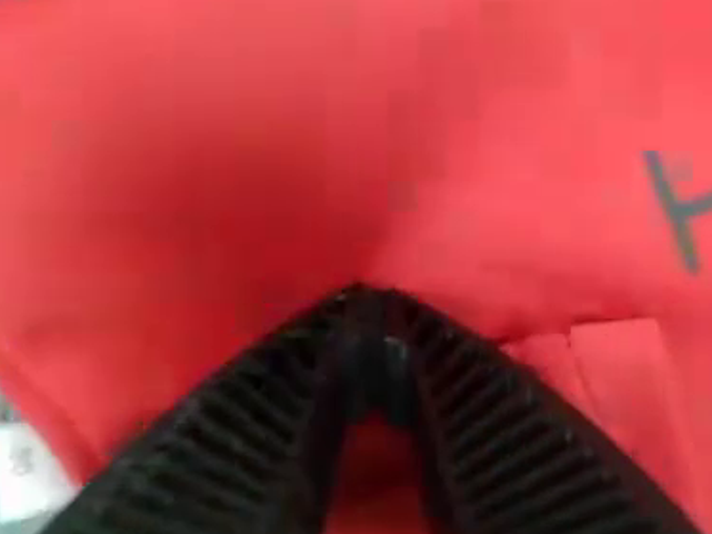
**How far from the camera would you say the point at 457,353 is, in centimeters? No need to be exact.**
I'd say 12 cm.

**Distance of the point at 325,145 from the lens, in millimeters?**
127 mm or so.

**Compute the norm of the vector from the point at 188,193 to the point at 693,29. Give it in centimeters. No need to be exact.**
Just about 8 cm.

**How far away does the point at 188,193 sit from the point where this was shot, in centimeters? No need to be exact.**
Roughly 13 cm.

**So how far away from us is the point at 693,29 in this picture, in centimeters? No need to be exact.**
I'd estimate 11 cm.

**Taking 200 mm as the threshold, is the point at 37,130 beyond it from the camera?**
No.

